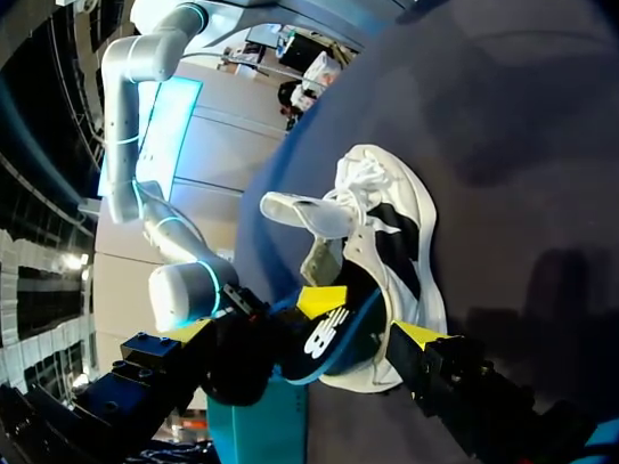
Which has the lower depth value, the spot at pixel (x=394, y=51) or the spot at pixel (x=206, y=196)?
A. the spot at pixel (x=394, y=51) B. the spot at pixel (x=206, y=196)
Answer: A
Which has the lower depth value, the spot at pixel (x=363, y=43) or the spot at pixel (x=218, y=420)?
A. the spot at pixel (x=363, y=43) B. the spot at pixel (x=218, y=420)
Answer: B
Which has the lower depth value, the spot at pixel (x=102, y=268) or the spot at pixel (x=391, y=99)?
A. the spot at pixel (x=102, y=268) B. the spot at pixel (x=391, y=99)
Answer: B
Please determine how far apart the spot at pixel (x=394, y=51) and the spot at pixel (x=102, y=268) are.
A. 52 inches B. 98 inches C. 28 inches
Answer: B
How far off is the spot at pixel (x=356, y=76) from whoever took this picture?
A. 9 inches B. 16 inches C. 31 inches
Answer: B
